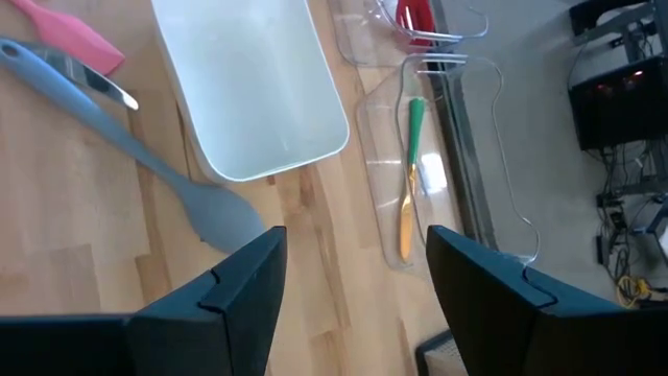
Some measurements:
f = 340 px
From the viewpoint of someone looking out from the camera, is the blue-handled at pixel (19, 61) on their left or right?
left
Annotating this image, I draw a line starting at the gripper and ending at the blue-handled. Does it head left or right?
left
